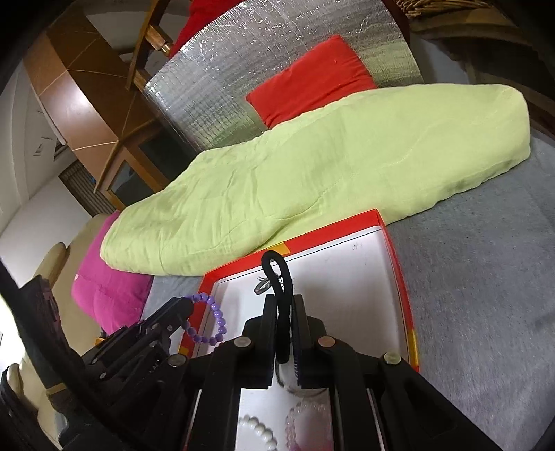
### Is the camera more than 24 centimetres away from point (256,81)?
Yep.

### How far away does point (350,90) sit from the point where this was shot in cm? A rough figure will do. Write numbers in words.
Forty-seven centimetres.

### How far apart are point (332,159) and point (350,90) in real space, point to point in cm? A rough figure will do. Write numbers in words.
Forty-two centimetres.

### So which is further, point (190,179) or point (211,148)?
Point (211,148).

